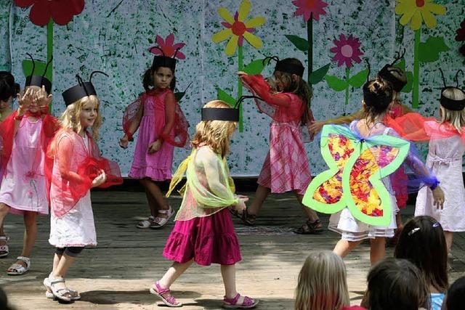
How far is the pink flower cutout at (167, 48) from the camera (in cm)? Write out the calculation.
Edge pixels: (148, 50), (185, 56)
Real span ≈ 38.8 cm
Span in pixels = √((185 − 148)² + (56 − 50)²) = 37 px
Focal length ≈ 1720 px
Distance = focal length × real span / span in pixels = 1720 × 38.8 / 37 = 1803.7 cm
